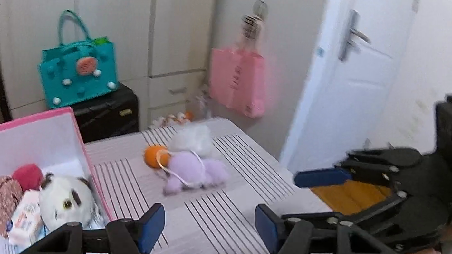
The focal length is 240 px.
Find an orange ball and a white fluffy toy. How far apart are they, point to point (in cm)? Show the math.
Orange ball: pixel (152, 154), depth ≈ 41.0 cm
White fluffy toy: pixel (192, 137), depth ≈ 42.1 cm
Gap across the image ≈ 7.5 cm
Depth gap = 42.1 - 41.0 = 1.1 cm
Straight-line distance = sqrt(gap across the image^2 + depth gap^2) = sqrt(7.5^2 + 1.1^2) = 7.6 cm
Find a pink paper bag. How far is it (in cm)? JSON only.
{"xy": [237, 79], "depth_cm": 103.5}
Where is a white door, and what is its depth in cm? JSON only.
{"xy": [360, 60], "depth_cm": 88.9}
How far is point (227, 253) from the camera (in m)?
0.310
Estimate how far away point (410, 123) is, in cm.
116.6
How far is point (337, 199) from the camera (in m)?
1.355
